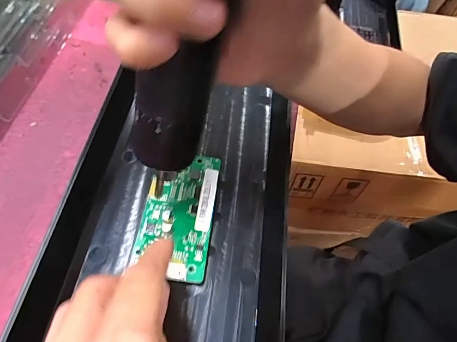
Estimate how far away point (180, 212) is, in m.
0.227
